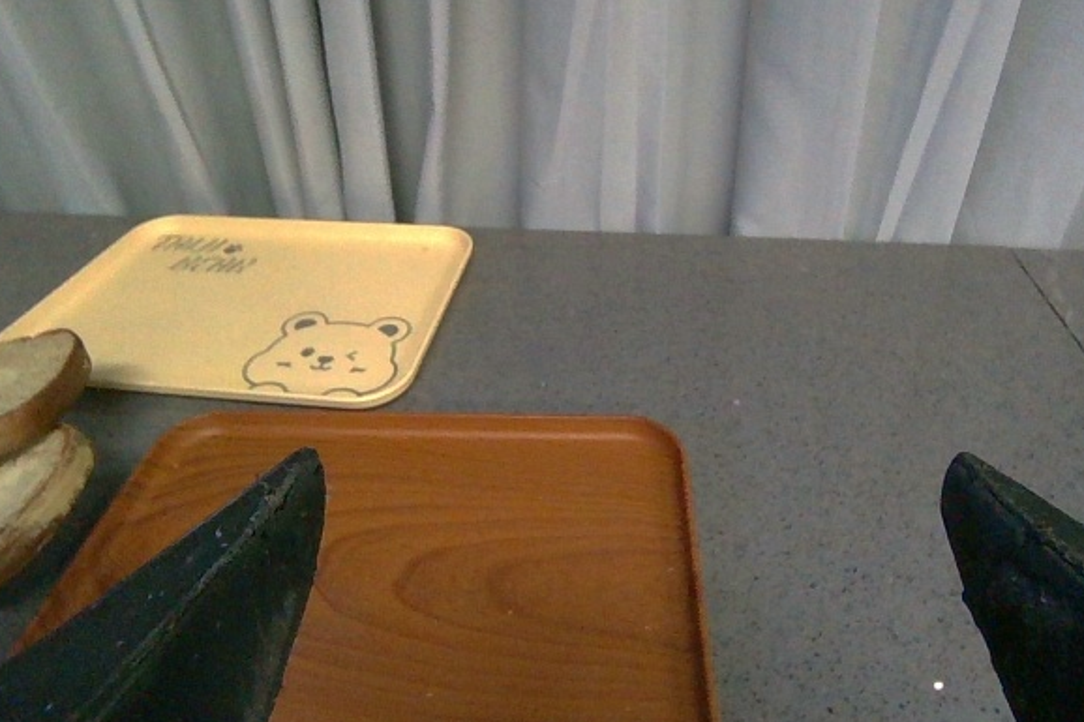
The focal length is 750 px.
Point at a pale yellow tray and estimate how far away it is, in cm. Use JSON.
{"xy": [265, 310], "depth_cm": 56.9}
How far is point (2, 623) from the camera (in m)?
0.350
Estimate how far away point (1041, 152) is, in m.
0.577
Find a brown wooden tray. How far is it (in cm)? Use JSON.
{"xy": [507, 595], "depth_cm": 35.9}
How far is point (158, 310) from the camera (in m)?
0.570
